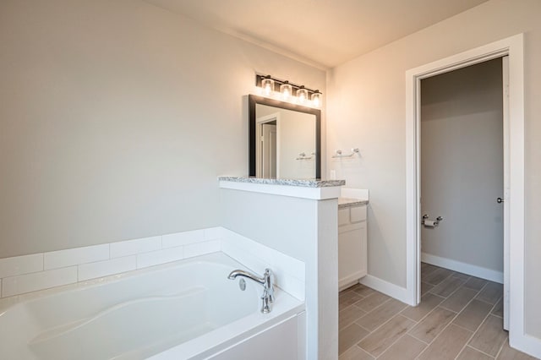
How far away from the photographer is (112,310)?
154 centimetres

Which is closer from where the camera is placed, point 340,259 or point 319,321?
point 319,321

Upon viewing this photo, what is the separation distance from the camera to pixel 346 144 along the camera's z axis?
2844mm

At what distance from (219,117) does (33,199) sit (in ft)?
4.46

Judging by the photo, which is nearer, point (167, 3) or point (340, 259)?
point (167, 3)

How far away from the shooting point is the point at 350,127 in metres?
2.79

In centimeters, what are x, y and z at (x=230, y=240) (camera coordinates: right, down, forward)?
(-33, 50, 207)

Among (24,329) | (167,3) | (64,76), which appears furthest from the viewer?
(167,3)

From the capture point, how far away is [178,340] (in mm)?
1645

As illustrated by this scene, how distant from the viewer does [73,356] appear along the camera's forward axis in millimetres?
1378

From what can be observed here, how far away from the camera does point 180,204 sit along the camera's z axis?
78.5 inches

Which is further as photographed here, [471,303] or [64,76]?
[471,303]

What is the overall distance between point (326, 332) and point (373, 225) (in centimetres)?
151

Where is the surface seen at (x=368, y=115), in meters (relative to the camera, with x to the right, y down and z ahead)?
(1.03, -0.68, 2.61)

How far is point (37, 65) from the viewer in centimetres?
147

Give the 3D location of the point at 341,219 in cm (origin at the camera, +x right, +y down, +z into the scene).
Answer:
(67, 37, 235)

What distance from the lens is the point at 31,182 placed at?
147cm

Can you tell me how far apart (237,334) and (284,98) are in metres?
2.15

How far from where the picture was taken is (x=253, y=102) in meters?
2.33

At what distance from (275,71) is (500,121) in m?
2.46

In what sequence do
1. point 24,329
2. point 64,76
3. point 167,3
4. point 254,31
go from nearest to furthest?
1. point 24,329
2. point 64,76
3. point 167,3
4. point 254,31

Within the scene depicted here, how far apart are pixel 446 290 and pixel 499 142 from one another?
167 centimetres

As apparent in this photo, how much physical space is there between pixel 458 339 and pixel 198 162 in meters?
2.38
